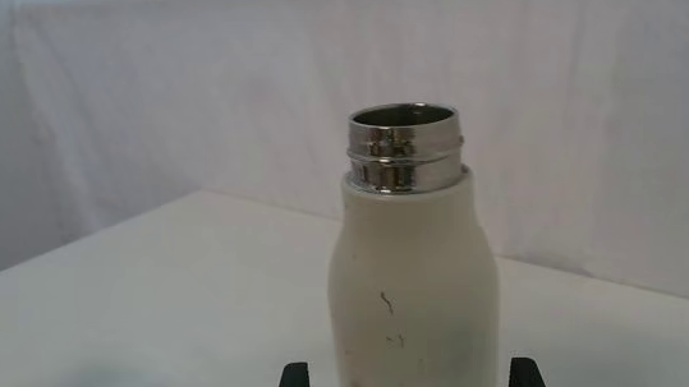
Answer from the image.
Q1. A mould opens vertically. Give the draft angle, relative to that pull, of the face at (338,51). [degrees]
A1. roughly 0°

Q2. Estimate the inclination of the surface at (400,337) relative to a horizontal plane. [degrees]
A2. roughly 85°

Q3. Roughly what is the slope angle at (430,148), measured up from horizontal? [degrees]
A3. roughly 83°

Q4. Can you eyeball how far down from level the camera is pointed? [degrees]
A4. roughly 20°

